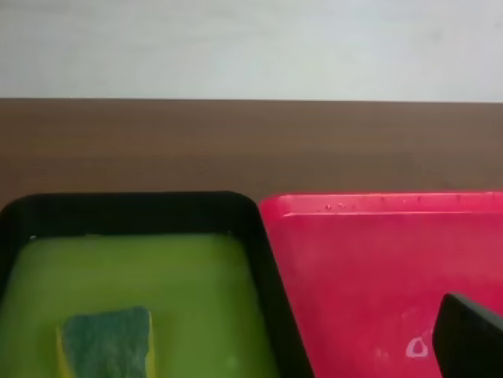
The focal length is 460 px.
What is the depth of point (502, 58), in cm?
66.0
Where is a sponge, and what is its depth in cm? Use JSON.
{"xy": [107, 365], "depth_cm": 24.1}
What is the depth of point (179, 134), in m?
0.538
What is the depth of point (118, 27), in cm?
57.7
